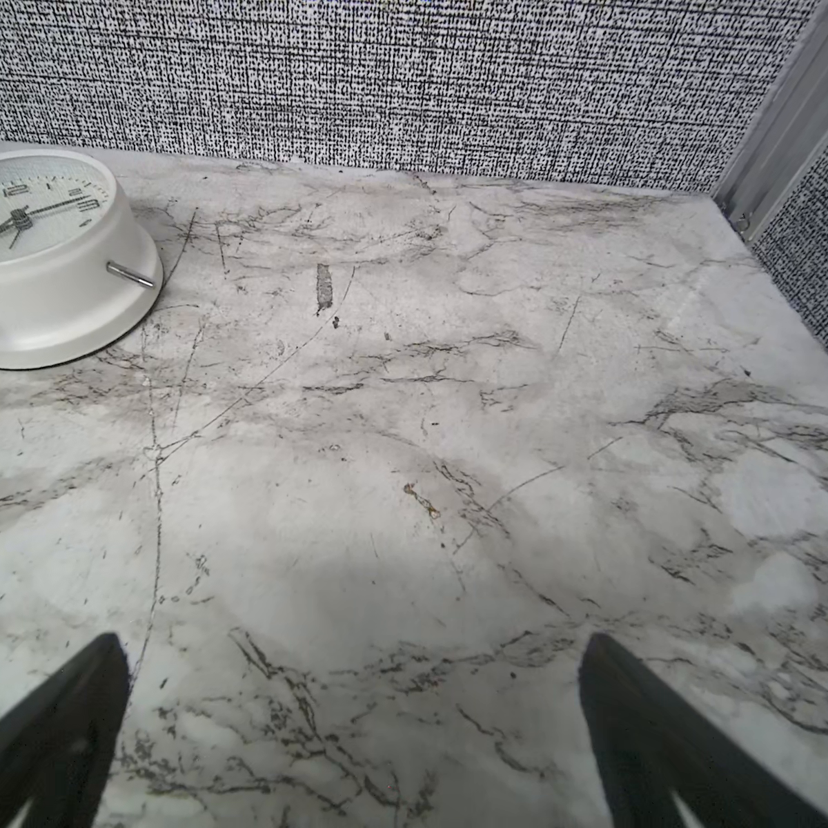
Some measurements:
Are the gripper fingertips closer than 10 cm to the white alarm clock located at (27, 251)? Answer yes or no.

No

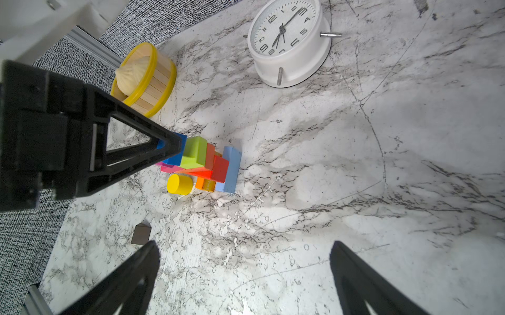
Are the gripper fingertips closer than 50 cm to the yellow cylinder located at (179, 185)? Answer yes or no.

Yes

